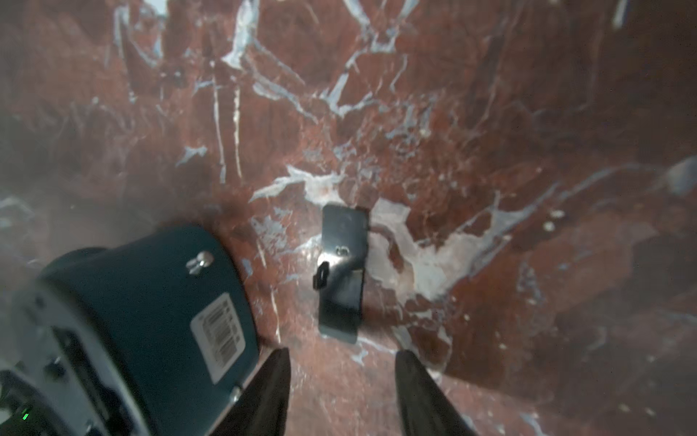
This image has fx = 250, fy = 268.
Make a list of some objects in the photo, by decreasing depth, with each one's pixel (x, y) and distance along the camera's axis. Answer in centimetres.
- black metal plate: [338, 279]; 10.0 cm
- dark teal metal device: [155, 335]; 8.4 cm

